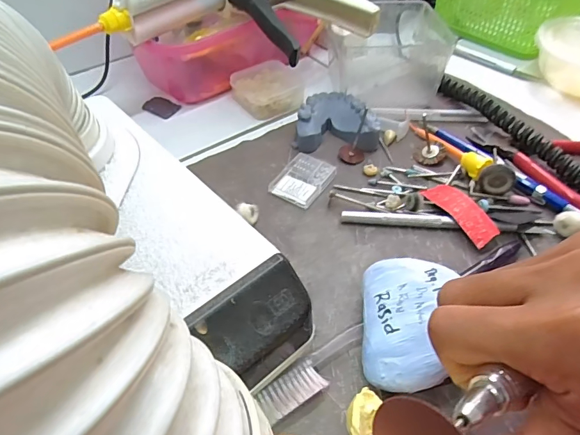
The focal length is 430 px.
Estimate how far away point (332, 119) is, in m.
0.345
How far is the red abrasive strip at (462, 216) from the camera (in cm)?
29.5
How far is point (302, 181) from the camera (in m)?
0.320
